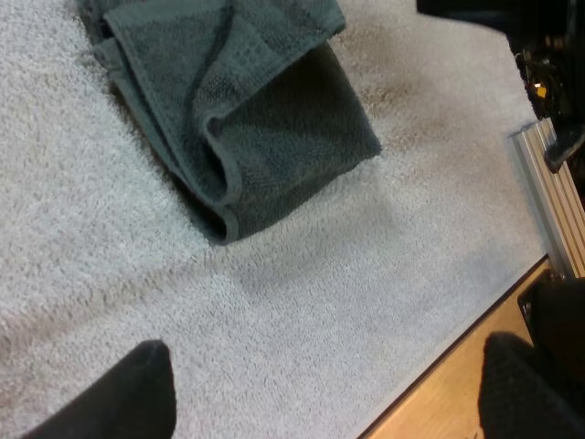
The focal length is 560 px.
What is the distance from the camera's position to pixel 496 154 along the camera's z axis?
1.751 ft

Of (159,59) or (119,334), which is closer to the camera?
(119,334)

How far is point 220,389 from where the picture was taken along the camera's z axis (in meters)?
0.288

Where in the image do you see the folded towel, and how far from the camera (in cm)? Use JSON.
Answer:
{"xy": [248, 129], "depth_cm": 30.1}

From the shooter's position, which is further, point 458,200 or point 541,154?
point 541,154

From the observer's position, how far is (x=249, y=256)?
31.7 centimetres

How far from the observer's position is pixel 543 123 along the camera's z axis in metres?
0.579

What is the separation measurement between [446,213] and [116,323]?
0.291 m

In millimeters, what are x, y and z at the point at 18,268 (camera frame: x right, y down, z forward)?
(-120, 16, 237)

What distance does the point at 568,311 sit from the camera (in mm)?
486

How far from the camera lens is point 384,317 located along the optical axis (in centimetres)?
38.4

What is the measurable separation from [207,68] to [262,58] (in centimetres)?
3.1

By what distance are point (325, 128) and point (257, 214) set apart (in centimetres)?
7.4

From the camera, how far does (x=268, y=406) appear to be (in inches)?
12.03

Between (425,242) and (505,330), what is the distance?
0.122 meters

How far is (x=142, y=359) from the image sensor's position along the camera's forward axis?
0.274 ft

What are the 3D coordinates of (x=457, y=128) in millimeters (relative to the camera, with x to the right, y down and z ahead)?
(136, -90, 496)

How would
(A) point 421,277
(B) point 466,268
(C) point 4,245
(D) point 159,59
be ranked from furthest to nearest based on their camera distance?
1. (B) point 466,268
2. (A) point 421,277
3. (D) point 159,59
4. (C) point 4,245
